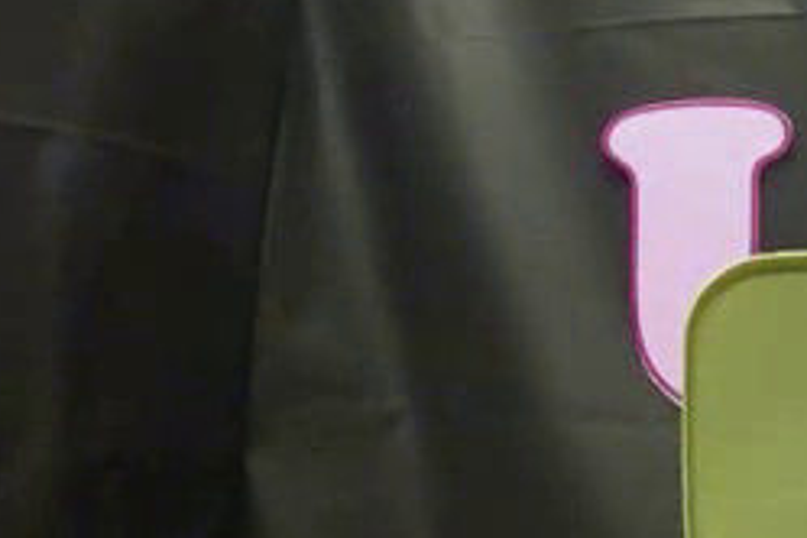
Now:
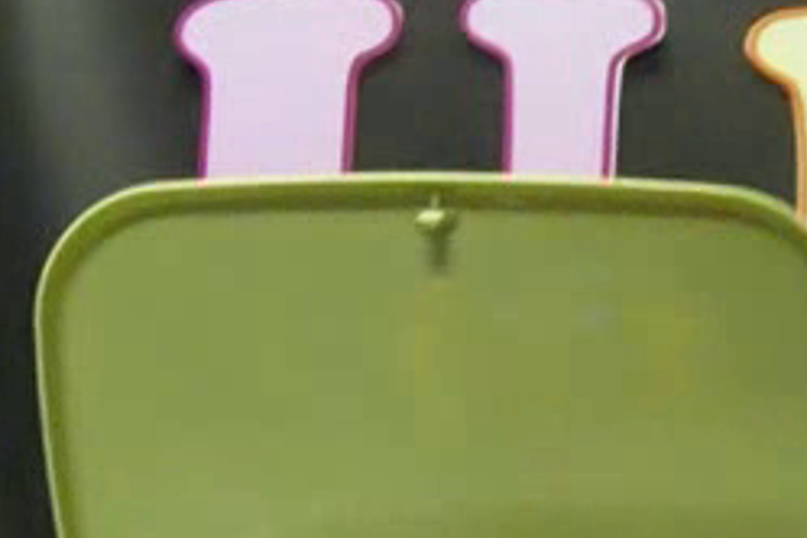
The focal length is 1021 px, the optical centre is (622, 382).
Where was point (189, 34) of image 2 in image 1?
[615, 142]
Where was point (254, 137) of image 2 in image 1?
[678, 229]
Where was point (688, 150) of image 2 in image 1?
out of view
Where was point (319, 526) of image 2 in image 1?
out of view
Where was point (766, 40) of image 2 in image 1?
out of view
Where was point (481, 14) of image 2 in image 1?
out of view
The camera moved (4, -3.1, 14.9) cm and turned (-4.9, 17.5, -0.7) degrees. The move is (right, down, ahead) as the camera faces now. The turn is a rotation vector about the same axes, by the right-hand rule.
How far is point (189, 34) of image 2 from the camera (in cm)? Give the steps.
Same point in image 1: (615, 142)
Lens distortion: too large to triangulate
Depth by eye ≈ 56.0 cm
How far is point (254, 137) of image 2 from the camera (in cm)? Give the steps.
Same point in image 1: (678, 229)
Lens distortion: too large to triangulate
Depth by eye ≈ 57.0 cm
